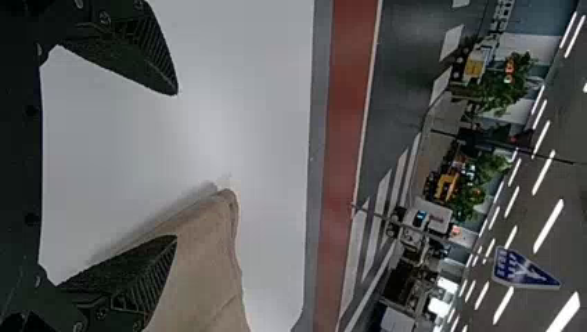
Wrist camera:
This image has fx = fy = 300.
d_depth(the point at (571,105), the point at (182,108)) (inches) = 268.9
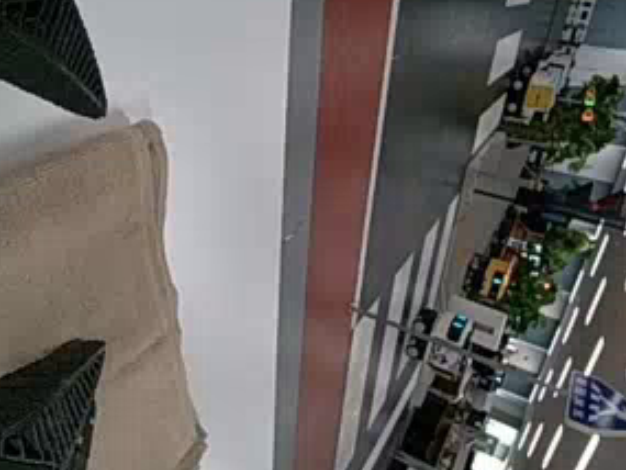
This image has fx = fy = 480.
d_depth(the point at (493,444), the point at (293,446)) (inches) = 281.8
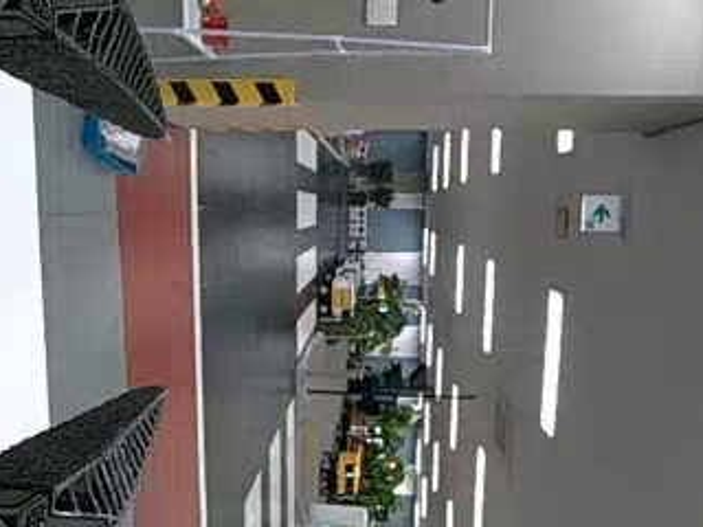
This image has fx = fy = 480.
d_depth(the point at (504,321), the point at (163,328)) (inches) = 127.1
